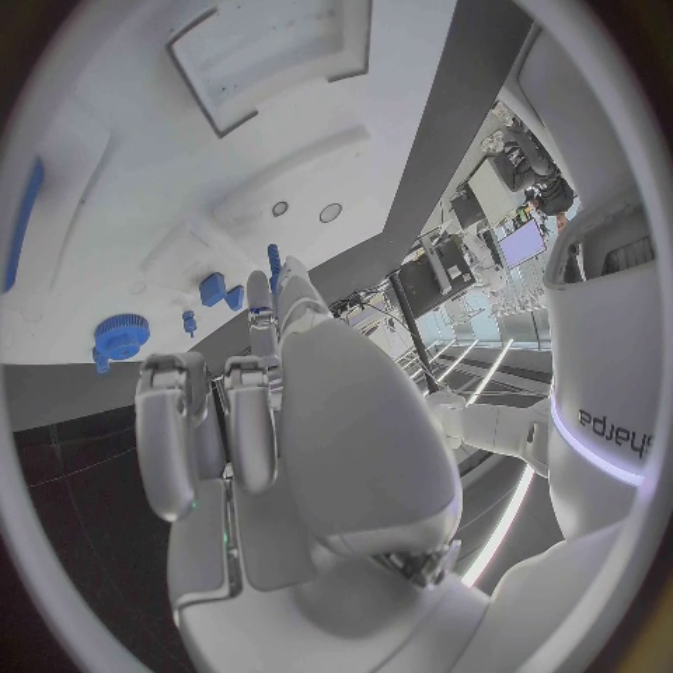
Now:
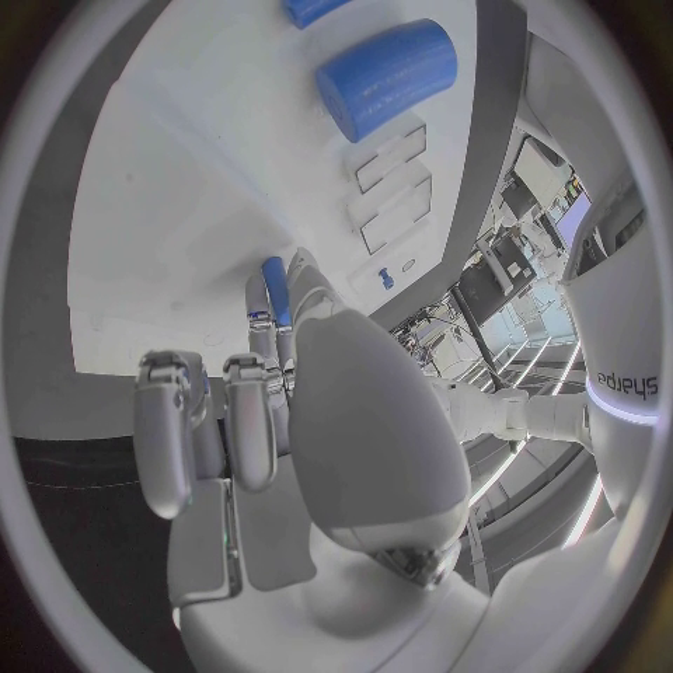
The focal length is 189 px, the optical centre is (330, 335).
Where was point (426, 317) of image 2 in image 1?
[360, 303]
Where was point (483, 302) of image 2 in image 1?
[419, 297]
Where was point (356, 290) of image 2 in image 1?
[241, 241]
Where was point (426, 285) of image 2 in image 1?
[362, 262]
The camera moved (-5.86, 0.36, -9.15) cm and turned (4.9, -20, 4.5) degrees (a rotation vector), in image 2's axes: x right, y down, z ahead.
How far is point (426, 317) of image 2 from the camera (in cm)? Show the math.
In image 1: (360, 303)
Lens distortion: too large to triangulate
Depth ≈ 64.4 cm
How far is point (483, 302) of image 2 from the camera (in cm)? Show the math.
In image 1: (419, 297)
Lens distortion: too large to triangulate
Depth ≈ 108.6 cm
